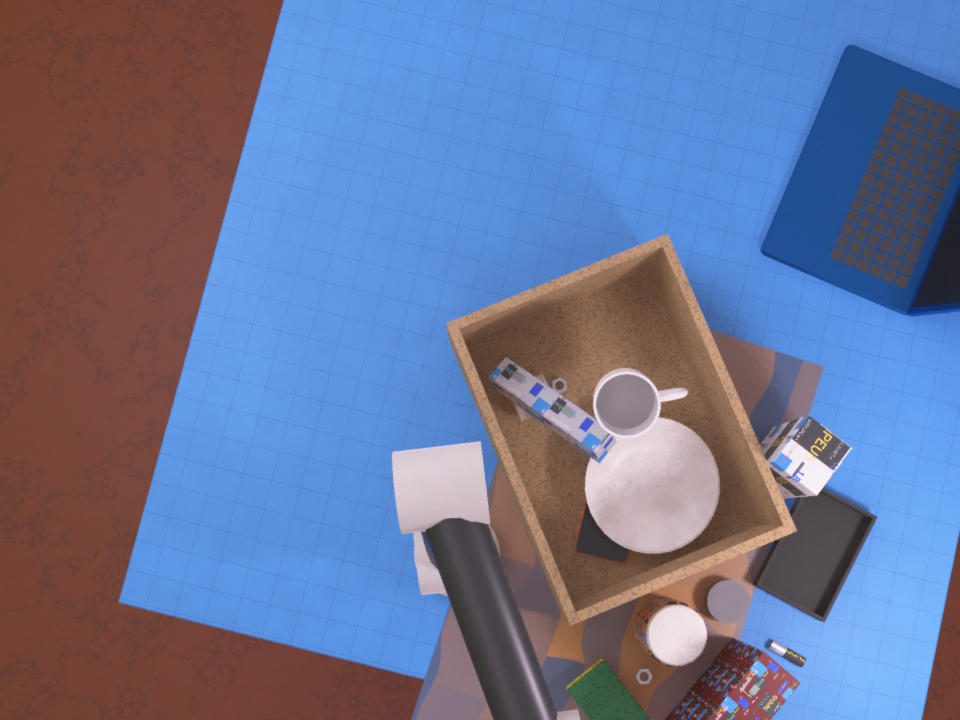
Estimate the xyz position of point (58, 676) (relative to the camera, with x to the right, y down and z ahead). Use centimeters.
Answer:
(-82.1, 61.6, 263.3)

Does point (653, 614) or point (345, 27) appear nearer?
point (653, 614)

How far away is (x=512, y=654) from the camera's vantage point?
55.63 inches

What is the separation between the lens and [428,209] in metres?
1.875

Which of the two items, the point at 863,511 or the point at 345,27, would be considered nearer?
the point at 863,511

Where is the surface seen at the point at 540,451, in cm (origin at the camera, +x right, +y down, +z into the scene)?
(8.2, 12.4, 182.9)

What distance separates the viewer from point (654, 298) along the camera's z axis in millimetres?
1855

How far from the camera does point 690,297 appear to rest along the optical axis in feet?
5.530

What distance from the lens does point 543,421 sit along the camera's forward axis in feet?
5.753

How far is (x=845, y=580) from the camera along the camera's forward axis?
1782 millimetres

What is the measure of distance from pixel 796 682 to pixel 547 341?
0.555 m

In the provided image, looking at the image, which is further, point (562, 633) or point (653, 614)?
point (562, 633)

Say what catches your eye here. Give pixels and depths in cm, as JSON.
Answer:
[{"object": "cylinder", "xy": [727, 601], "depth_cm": 178.2}, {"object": "bowl", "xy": [654, 489], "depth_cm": 181.0}]

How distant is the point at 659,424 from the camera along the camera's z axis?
70.65 inches

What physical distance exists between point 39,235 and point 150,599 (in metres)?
1.182

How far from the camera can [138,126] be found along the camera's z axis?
2768 mm

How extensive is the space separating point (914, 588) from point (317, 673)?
1.255 meters

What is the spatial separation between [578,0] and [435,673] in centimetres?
95.3
